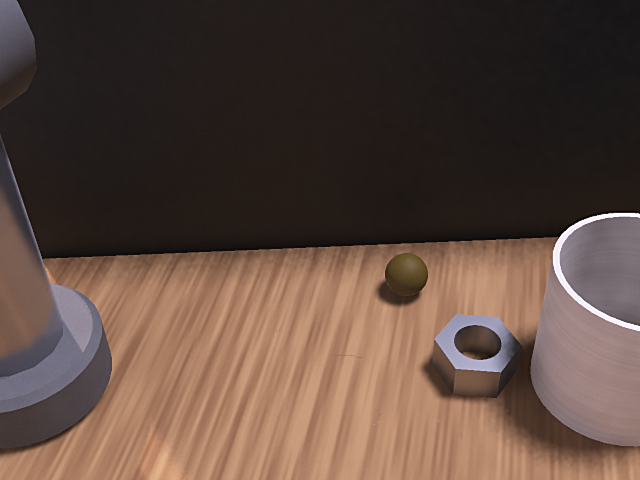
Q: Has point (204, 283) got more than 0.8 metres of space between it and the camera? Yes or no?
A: no
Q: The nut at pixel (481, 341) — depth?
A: ~0.439 metres
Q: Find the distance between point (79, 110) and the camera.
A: ~0.448 metres
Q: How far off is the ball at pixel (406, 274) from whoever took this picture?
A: ~0.463 metres
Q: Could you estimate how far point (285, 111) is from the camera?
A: ~0.452 metres
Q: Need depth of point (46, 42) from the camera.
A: ~0.421 metres
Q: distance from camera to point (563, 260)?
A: ~0.407 metres
